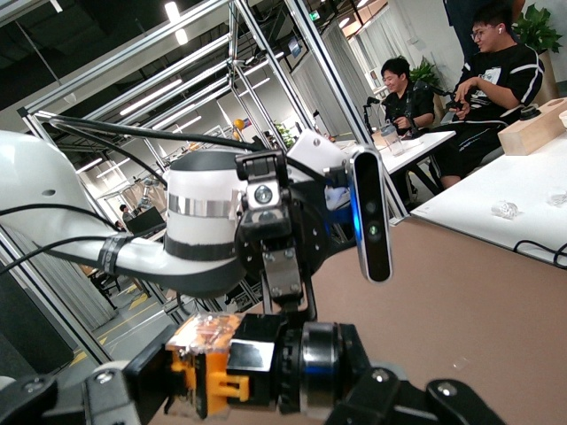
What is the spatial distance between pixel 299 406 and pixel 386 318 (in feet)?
2.446

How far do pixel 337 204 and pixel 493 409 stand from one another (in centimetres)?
45.4

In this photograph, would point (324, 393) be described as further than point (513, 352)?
No

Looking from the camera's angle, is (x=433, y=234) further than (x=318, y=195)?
Yes

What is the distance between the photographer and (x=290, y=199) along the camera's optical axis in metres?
0.230

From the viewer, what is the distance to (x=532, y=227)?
821 millimetres

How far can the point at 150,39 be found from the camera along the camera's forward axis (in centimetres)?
165.3

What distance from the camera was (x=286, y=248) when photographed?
0.232m

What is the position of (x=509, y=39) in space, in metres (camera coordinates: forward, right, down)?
(2.385, 1.574, -1.228)

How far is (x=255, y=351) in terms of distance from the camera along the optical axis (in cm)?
12.1

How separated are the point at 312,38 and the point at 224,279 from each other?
100.6 cm

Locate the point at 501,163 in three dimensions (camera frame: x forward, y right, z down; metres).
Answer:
(1.231, 0.783, -0.183)

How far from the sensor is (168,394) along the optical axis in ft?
0.414

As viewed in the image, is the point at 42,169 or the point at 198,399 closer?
the point at 198,399

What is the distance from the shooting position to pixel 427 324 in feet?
2.356

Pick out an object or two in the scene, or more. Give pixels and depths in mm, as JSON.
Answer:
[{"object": "switch", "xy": [221, 363], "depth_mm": 121}]

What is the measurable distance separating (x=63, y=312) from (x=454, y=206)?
53.23 inches

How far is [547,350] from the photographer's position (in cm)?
53.7
